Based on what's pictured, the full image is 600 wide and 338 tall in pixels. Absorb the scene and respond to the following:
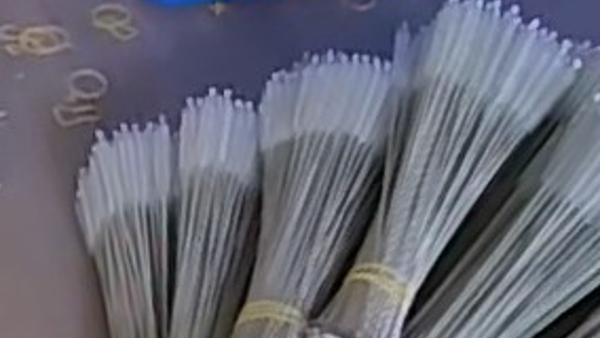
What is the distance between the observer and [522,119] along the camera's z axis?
71.4 cm

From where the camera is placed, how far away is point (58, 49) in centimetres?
97.0

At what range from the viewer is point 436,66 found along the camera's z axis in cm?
71.8

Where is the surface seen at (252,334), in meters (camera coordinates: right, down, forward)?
(-0.025, 0.088, 0.639)

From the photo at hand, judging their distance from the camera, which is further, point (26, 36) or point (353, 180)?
point (26, 36)

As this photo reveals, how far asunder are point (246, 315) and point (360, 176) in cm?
11.6

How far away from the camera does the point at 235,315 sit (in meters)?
0.66

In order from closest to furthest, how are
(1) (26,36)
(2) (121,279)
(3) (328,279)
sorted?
(3) (328,279) → (2) (121,279) → (1) (26,36)

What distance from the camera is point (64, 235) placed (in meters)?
0.81

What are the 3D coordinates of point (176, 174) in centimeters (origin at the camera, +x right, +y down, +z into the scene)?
(-7.7, 0.3, 74.7)

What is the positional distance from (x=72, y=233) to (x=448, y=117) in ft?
0.88

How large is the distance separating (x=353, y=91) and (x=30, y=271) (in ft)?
0.81

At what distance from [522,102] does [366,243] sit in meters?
0.13

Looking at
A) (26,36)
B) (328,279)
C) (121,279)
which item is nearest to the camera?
(328,279)

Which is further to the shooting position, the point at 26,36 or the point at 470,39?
the point at 26,36

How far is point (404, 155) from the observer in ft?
2.31

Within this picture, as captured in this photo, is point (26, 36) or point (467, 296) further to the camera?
point (26, 36)

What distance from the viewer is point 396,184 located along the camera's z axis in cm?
69.6

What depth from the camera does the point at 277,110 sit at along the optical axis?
2.438 feet

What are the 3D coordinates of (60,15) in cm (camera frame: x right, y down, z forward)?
(-19.9, -12.8, 99.3)

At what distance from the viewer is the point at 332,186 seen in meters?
0.71

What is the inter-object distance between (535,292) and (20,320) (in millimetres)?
323

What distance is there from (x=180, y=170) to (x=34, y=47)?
277mm
